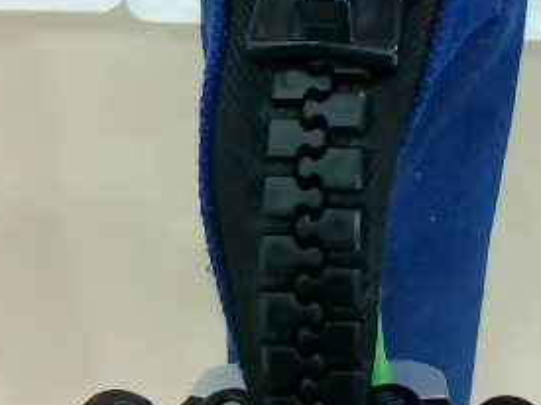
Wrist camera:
<question>Along the viewing direction, how far away is the surface at 423,325? In cm, please. No need to be exact. Don't use digits.</question>
<answer>fifteen centimetres</answer>
<question>Which one is less deep in the scene, the surface at 22,272 or the chunky black zip at pixel 303,232?</question>
<answer>the chunky black zip at pixel 303,232</answer>
<question>I'd like the distance from the camera to the surface at 97,38. In cm, please. No need to be exact. Don't use digits.</question>
<answer>thirty-three centimetres</answer>
